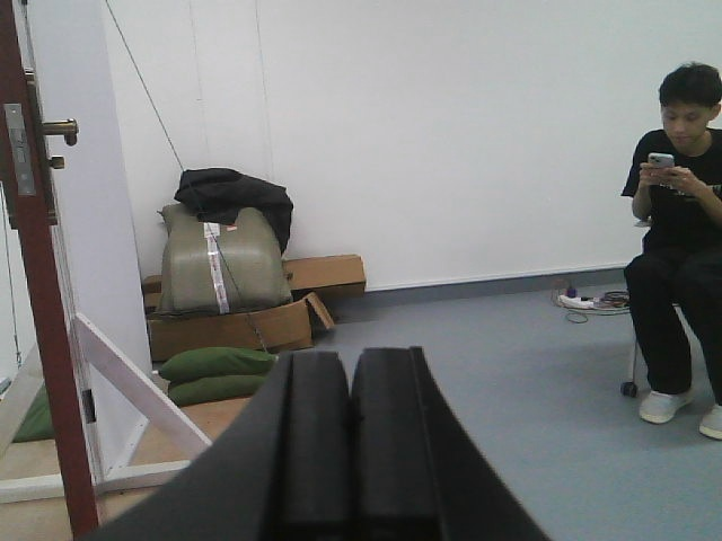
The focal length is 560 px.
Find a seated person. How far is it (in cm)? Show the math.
Location: (677, 225)
Opposite edges: (671, 72), (671, 419)
Size in pixels = 419 - 72 = 347 px
Actual size ≈ 116.5 cm
Depth = focal length * actual size / size in pixels = 560 * 116.5 / 347 = 188.0 cm
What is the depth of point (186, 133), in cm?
310.3
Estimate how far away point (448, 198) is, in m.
3.329
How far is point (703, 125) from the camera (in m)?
1.739
